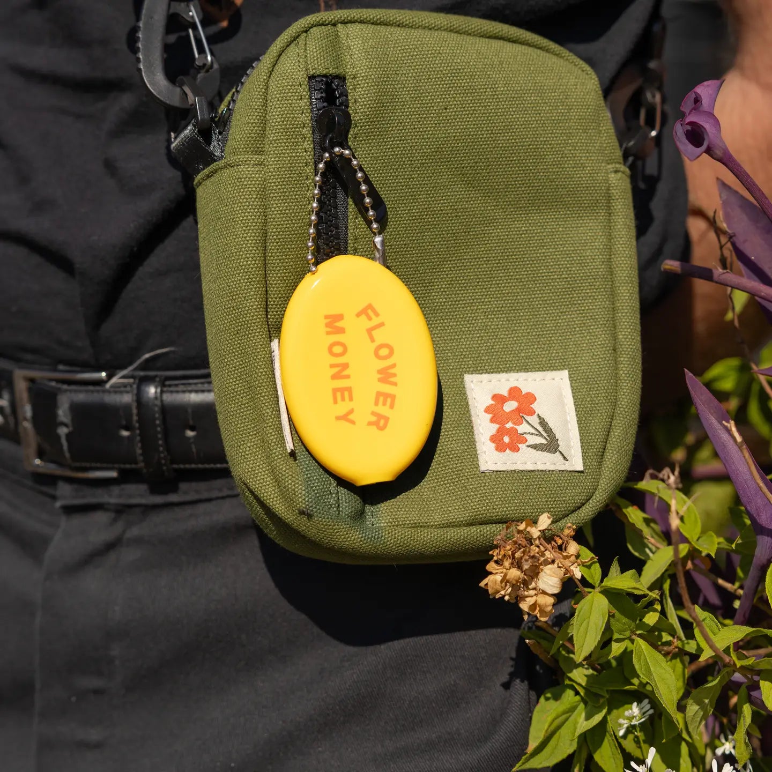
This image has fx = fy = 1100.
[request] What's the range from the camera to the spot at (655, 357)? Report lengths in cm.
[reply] 48.3
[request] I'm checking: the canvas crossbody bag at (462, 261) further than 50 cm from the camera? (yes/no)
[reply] no
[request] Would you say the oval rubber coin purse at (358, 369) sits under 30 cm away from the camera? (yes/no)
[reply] no
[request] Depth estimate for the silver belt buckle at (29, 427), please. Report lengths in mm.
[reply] 434
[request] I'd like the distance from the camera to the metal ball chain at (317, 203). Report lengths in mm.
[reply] 364
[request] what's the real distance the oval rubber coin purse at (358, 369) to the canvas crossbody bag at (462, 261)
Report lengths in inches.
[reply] 2.2
